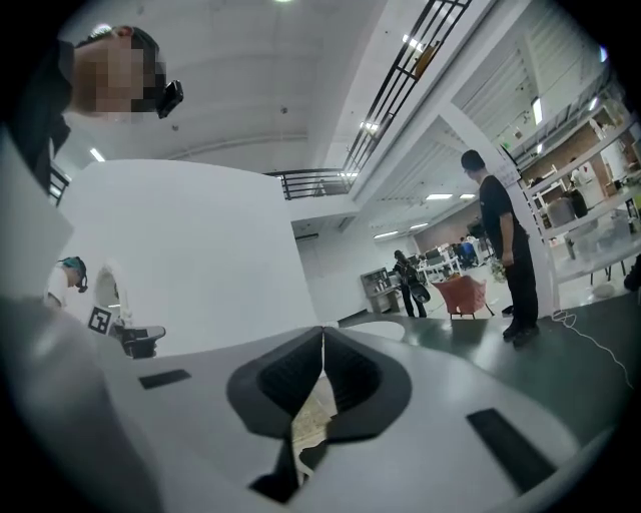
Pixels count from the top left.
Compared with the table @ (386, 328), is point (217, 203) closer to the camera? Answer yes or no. no
